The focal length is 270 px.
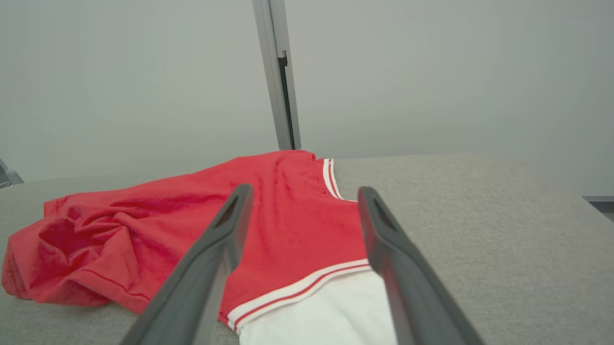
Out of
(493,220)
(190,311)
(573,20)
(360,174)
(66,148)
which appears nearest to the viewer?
(190,311)

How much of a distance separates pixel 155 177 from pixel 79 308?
0.263 meters

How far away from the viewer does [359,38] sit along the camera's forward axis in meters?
0.584

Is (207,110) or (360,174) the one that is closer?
(360,174)

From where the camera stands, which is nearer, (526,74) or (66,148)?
(526,74)

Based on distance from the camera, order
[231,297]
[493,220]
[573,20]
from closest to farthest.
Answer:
[231,297]
[493,220]
[573,20]

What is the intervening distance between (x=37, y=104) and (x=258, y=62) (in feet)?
2.200

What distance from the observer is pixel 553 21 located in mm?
522

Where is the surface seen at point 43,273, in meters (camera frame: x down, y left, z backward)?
(0.087, 0.228, -0.220)

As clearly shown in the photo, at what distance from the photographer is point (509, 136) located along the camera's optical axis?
66.2cm

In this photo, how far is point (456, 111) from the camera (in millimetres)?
644

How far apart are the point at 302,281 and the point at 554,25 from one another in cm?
71.1

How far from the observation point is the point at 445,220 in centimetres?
29.7

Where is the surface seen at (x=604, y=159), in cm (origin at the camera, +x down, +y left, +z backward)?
(-3.5, -78.1, -66.2)

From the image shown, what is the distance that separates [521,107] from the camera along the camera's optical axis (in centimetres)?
62.2

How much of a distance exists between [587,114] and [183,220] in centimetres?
88.9

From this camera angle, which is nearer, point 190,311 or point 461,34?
point 190,311

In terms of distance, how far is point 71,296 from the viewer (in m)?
0.217

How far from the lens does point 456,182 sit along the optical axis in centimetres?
35.7

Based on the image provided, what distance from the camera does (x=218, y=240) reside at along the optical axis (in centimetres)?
7.8

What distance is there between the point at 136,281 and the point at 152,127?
0.626 metres

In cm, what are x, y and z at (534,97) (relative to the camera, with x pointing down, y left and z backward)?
(-17.5, -52.8, -60.7)

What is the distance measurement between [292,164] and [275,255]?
0.574 feet
